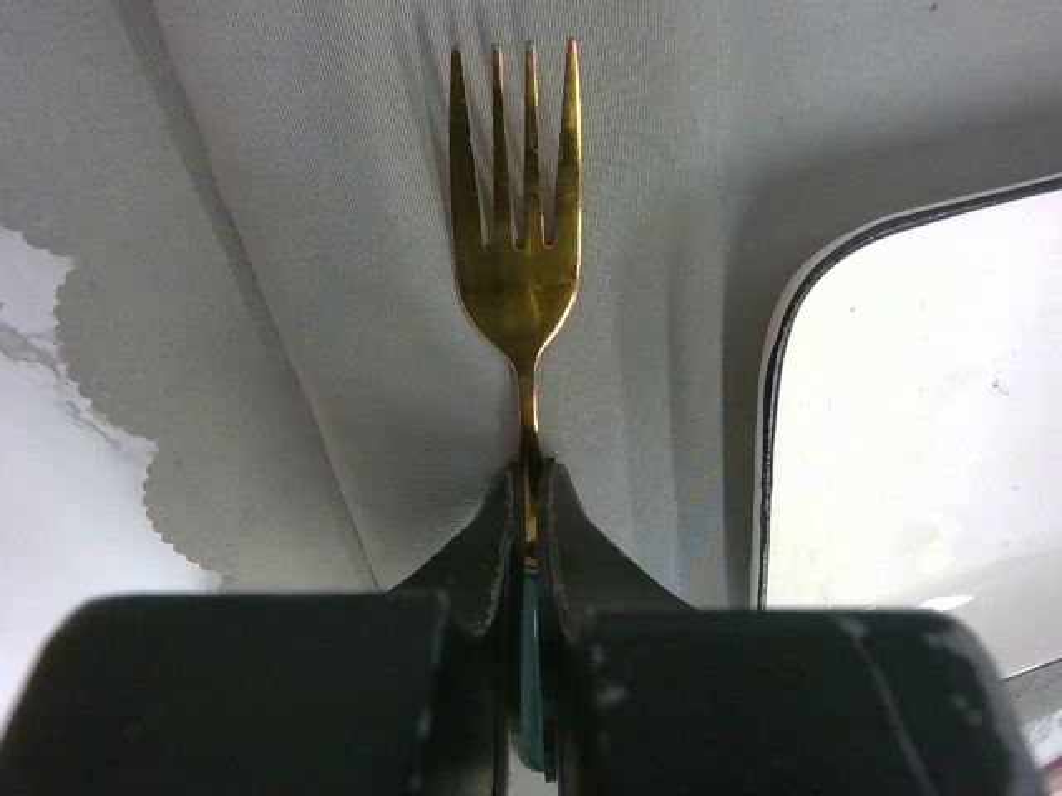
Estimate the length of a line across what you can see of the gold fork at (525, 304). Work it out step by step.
Physical size ≈ 2.1 cm
Endpoints: (463, 304), (573, 304)
Size in pixels = 573 - 463 = 110 px
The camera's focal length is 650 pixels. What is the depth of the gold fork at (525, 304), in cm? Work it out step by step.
Distance from the camera = focal length × physical size / size in pixels = 650 × 2.1 / 110 = 12.4 cm
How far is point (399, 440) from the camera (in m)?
0.14
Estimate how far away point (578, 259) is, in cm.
12.5
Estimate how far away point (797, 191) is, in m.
0.13
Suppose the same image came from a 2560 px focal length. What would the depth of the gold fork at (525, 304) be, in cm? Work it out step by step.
Distance from the camera = focal length × physical size / size in pixels = 2560 × 2.1 / 110 = 48.9 cm
